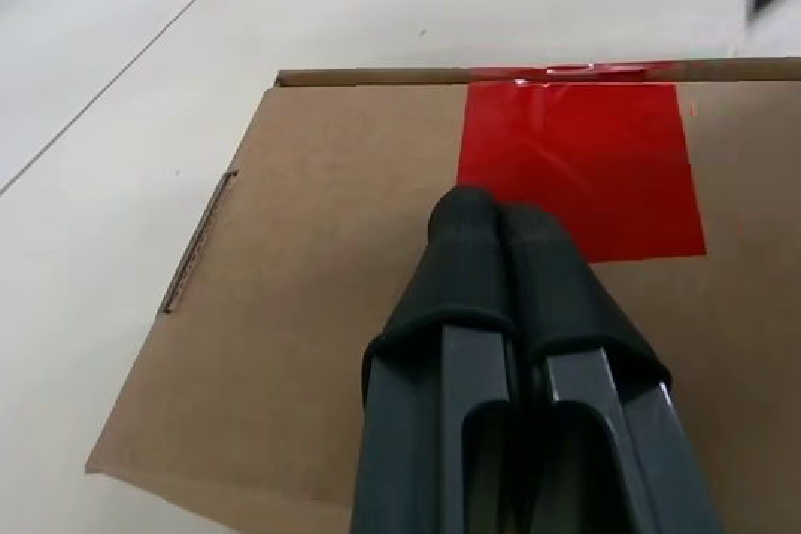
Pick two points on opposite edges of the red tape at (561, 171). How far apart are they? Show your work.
True span: about 4.5 cm
Opposite edges: (458, 170), (691, 173)
Span in the image = sqrt((691 - 458)^2 + (173 - 170)^2) = 233 px
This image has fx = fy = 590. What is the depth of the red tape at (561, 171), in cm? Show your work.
Depth = focal length * true span / span in the image = 590 * 4.5 / 233 = 11.4 cm
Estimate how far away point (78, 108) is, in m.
0.285
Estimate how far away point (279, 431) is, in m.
0.089
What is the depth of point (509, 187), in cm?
11.5
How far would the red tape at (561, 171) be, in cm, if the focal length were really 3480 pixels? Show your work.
Depth = focal length * true span / span in the image = 3480 * 4.5 / 233 = 67.2 cm
